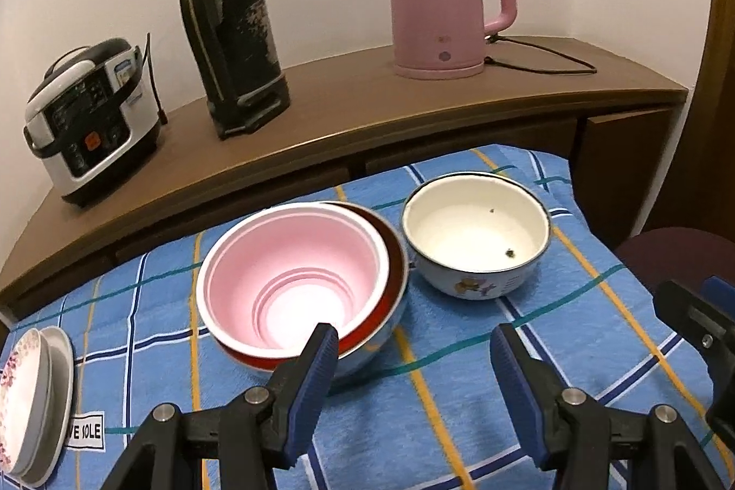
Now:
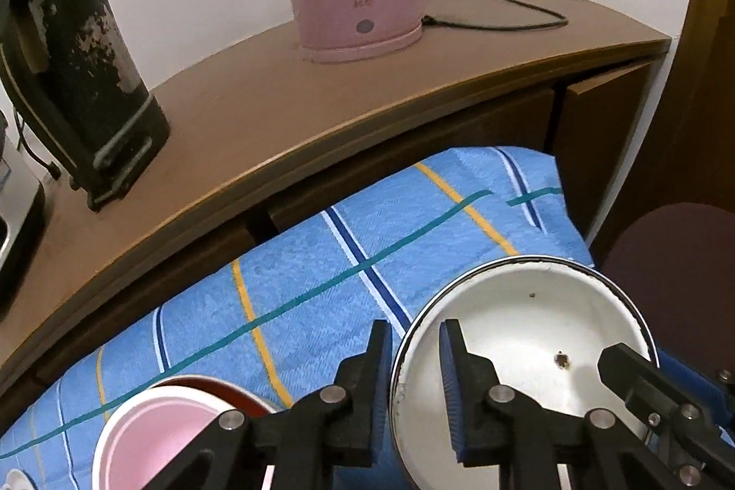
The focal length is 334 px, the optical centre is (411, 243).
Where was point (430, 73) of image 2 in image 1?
[486, 92]
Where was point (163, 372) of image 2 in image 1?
hidden
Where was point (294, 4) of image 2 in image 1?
[394, 32]
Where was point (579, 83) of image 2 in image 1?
[601, 116]
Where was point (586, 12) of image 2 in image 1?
[616, 65]
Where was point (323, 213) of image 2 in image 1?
[406, 167]
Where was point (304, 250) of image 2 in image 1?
[390, 182]
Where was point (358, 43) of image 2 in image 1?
[438, 67]
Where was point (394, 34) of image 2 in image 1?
[464, 65]
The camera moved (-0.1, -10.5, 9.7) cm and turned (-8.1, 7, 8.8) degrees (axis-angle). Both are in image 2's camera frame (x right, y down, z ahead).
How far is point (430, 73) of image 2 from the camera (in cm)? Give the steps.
Match in image 1: (486, 92)
Lens distortion: too large to triangulate
Depth ≈ 26.3 cm
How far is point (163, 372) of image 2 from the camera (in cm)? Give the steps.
Match in image 1: hidden, so can't triangulate
Depth ≈ 16.8 cm
